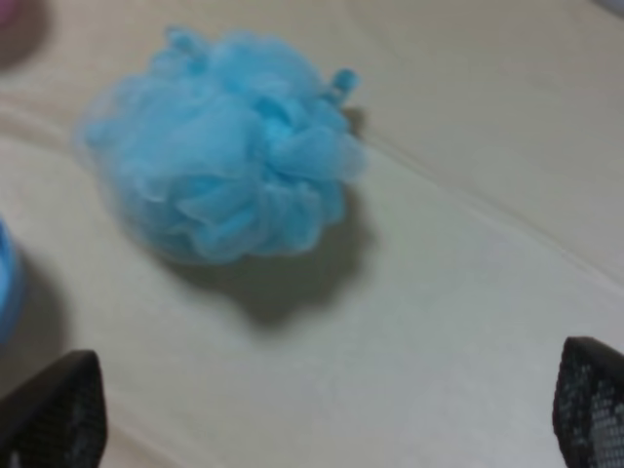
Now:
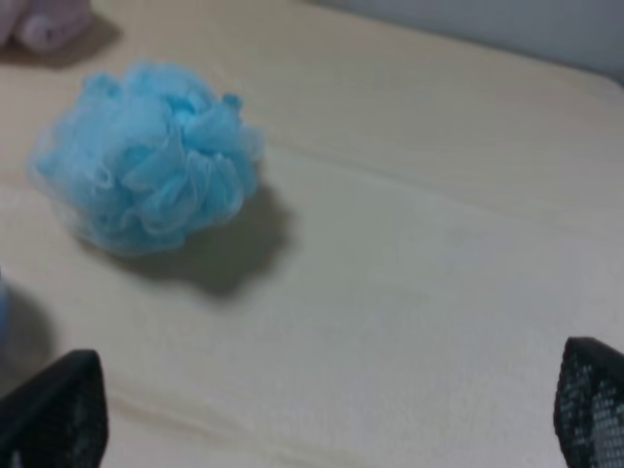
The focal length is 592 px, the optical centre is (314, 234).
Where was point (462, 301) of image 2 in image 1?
[542, 400]
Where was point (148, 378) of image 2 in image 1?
[162, 410]
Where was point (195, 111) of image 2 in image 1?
[290, 123]
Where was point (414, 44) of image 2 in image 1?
[593, 28]
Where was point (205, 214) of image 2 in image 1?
[269, 247]
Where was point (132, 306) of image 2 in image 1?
[164, 316]
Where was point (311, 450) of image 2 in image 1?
out of view
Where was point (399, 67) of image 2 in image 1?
[564, 58]
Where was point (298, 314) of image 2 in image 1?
[347, 370]
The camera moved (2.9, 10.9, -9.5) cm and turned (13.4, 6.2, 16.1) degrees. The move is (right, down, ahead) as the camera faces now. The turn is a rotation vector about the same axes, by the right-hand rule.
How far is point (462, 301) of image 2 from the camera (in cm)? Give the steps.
Same point in image 1: (542, 400)
Lens distortion: small
With the camera's turn undone = (542, 400) rotated by (-13.4, -6.2, -16.1) degrees = (545, 483)
Disparity in y = 483 − 301 = 182 px
Pixels from centre = 483 − 234 = 249 px
Depth = (focal length × move down − pixels from centre × move ahead) / disparity = (592 × 10.9 − 249 × (-9.5)) / 182 = (6452.8 − (-2365.5)) / 182 = 8818.3 / 182 = 48.5 cm
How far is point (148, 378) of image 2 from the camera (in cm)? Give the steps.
Same point in image 1: (162, 410)
Lens distortion: small
With the camera's turn undone = (162, 410) rotated by (-13.4, -6.2, -16.1) degrees = (155, 635)
Disparity in y = 635 − 378 = 257 px
Pixels from centre = 635 − 234 = 401 px
Depth = (focal length × move down − pixels from centre × move ahead) / disparity = (592 × 10.9 − 401 × (-9.5)) / 257 = (6452.8 − (-3809.5)) / 257 = 10262.3 / 257 = 39.9 cm
